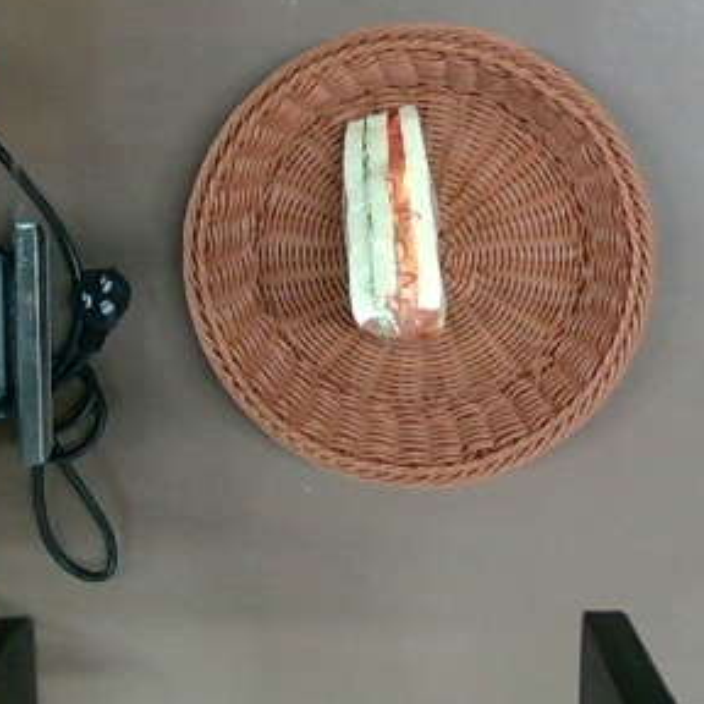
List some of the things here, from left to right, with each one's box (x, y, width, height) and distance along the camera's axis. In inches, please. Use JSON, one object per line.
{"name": "round wicker basket", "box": [183, 24, 472, 462], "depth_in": 24.7}
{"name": "packaged bread", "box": [345, 105, 100, 232], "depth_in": 20.3}

